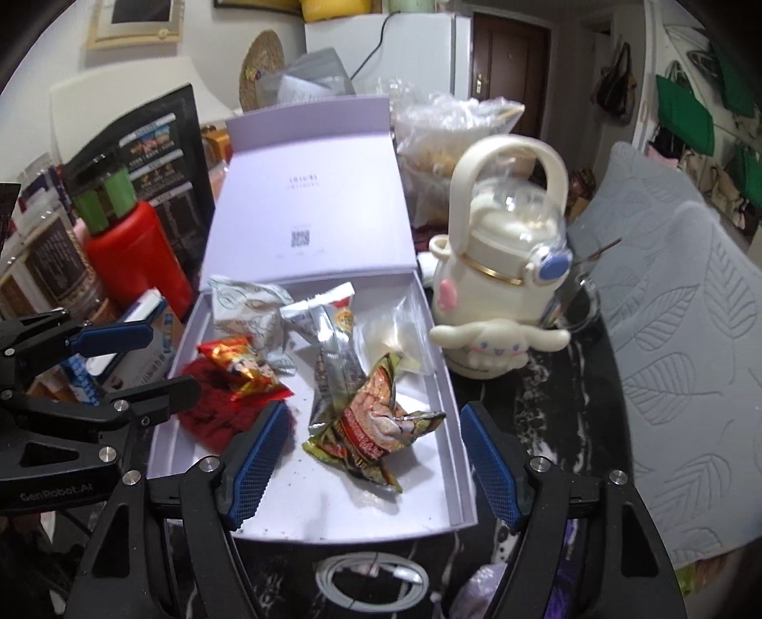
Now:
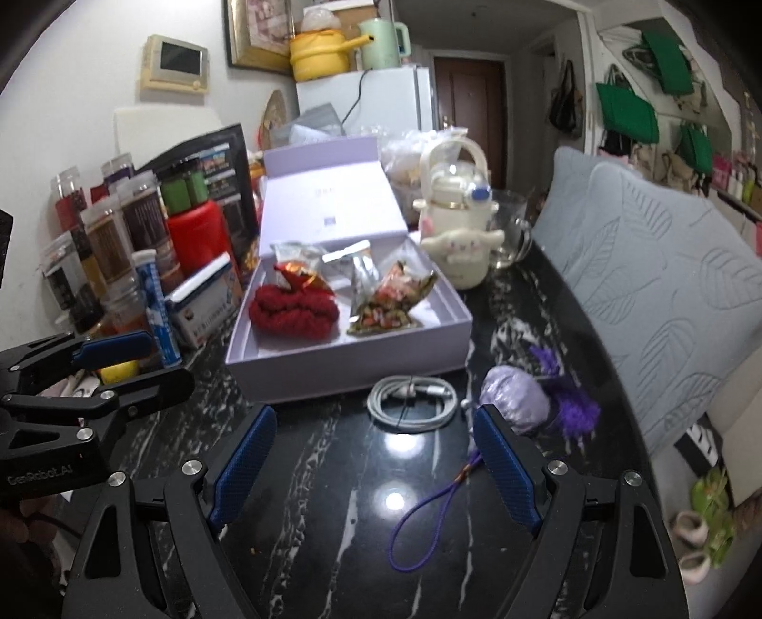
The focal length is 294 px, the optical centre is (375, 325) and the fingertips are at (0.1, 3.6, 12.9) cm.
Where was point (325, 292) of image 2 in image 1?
[271, 396]
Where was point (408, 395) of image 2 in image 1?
[368, 577]
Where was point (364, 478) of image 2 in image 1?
out of view
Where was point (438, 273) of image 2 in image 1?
[450, 391]
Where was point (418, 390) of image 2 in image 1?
[383, 568]
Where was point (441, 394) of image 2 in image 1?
[410, 579]
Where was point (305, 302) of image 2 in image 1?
[236, 425]
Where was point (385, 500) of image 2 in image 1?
out of view
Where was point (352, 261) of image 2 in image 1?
[319, 332]
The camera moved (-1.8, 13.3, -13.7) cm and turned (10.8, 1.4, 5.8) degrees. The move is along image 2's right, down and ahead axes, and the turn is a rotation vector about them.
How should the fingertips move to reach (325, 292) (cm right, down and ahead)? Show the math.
In image 1: (271, 396)
Lens distortion: small
With the camera's turn undone = (271, 396) rotated by (-10.8, -1.4, -5.8) degrees = (266, 471)
Parallax in y = 471 - 292 = 179 px
Pixels from centre = 471 - 325 = 146 px
Depth = (focal length * move down - pixels from centre * move ahead) / parallax = (294 * 13.3 - 146 * (-13.7)) / 179 = (3910.2 - (-2000.2)) / 179 = 5910.4 / 179 = 33.0 cm
Right of the camera = (x - centre x) * depth / focal length = (325 - 375) * 33.0 / 294 = -5.6 cm
Down from the camera = (y - centre y) * depth / focal length = (292 - 325) * 33.0 / 294 = -3.7 cm
From the fingertips = (right, down, depth) - fingertips = (-5.6, -3.7, 33.0) - (0.1, 3.6, 12.9) = (-5.7, -7.3, 20.1) cm
Between the fingers? no
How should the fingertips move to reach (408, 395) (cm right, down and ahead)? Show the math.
In image 1: (368, 577)
Lens distortion: too large to triangulate
Depth by eye ≈ 24.9 cm
Right of the camera ≈ 2.9 cm
Down from the camera ≈ 6.1 cm
From the fingertips = (right, down, depth) - fingertips = (2.9, 6.1, 24.9) - (0.1, 3.6, 12.9) = (2.8, 2.5, 12.0) cm
Between the fingers? no
